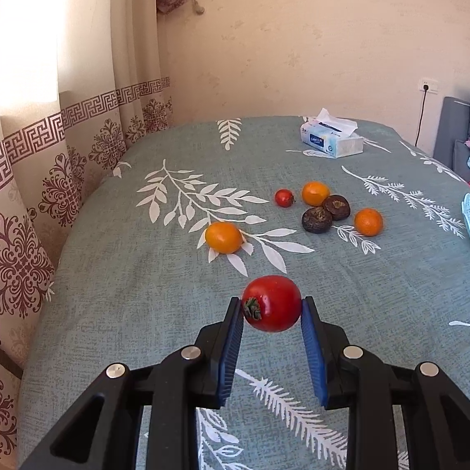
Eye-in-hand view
Which is longer in reality, the tissue box at 319,135 or the smooth orange fruit at 222,236?
tissue box

In terms of width, is the small red tomato at 270,299 larger than 0.06 metres? Return a boolean.
false

In the photo, does the tissue box at 319,135 lie right or left of the smooth orange fruit at 222,236?
right

Is the tissue box at 319,135 farther from or closer to the camera than the smooth orange fruit at 222,236? State which.
farther

Considering only the image's vertical axis, to reach the smooth orange fruit at 222,236, which way does the tissue box at 319,135 need to move?
down

To reach the small red tomato at 270,299, which is stationary, would the smooth orange fruit at 222,236 move closer to the camera or farther from the camera?
closer

